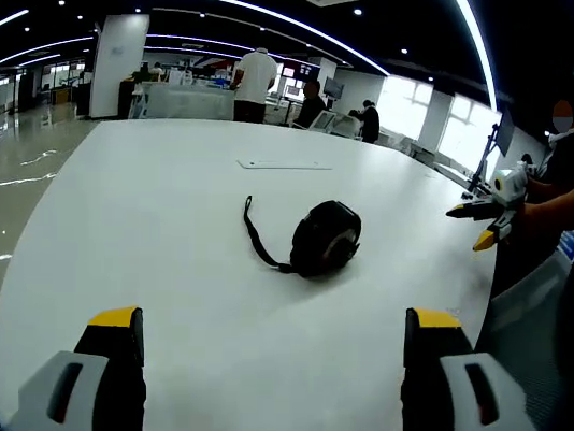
> Guess how far the spot at x=355, y=62 is from the lens.
I'd say 5.80m.
> What distance is the spot at x=429, y=116 from the camera at?
Looks like 4.91m.
> What's the as-the-crow-flies distance from the spot at x=429, y=116 to the spot at x=119, y=87?
Roughly 7.81m in a straight line.
> Is the spot at x=119, y=87 or is the spot at x=397, y=228 the farther one from the camera?
The more distant is the spot at x=119, y=87.
> Straight-line distance, the spot at x=173, y=63 to the spot at x=397, y=228?
Close to 7.16m.
> Determine whether the spot at x=173, y=63 is positioned farther from the camera than the spot at x=91, y=173.
Yes
> Give an estimate of the distance between the spot at x=355, y=62 and the spot at x=378, y=248.
About 7.61m, straight-line.
